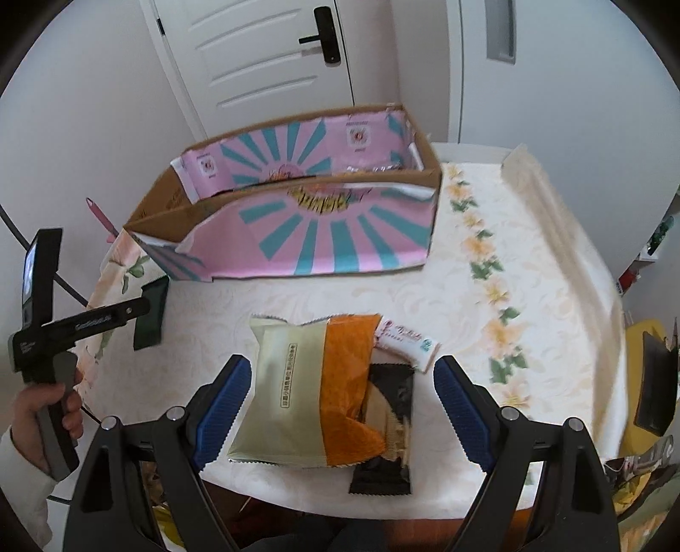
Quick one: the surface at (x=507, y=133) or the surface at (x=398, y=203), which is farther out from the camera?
the surface at (x=507, y=133)
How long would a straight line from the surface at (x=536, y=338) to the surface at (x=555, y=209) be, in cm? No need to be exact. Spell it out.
fifteen centimetres
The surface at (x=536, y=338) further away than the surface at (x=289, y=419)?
yes
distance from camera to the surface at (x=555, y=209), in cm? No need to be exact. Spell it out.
twenty-one centimetres
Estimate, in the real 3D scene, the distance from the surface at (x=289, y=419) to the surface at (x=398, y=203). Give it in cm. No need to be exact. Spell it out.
sixteen centimetres
